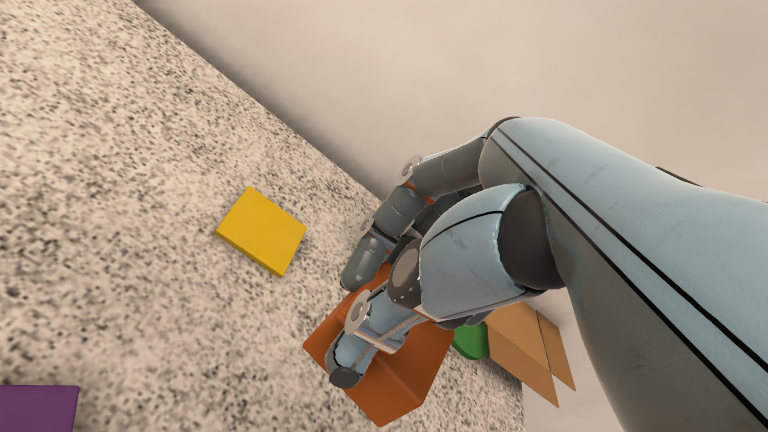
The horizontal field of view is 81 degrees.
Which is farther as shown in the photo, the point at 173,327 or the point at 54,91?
the point at 54,91

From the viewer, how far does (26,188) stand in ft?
1.139

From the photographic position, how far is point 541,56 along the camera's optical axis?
535mm

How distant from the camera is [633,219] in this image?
7.4 cm

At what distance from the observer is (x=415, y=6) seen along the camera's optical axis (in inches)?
20.70

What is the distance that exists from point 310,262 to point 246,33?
310 millimetres

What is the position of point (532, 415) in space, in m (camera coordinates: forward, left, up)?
(0.975, -0.320, -0.430)

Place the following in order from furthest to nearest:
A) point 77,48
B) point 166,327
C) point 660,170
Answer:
point 77,48 > point 166,327 > point 660,170

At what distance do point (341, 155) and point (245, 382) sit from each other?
371 millimetres

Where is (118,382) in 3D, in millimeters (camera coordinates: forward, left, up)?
(316, 185, -116)

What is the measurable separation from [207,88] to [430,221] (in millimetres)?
432

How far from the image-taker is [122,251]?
1.211 feet

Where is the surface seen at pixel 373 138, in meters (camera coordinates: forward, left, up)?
(0.638, 0.015, 0.109)

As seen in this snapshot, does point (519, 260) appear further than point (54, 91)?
No

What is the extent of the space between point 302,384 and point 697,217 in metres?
0.394

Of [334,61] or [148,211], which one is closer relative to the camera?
[148,211]

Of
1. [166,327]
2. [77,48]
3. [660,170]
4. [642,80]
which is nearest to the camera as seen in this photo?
[660,170]

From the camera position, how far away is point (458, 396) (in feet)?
1.761

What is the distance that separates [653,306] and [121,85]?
527 mm

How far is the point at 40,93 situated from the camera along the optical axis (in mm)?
400

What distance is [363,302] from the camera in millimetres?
167

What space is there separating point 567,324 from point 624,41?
482 mm

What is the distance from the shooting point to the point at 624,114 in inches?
22.01
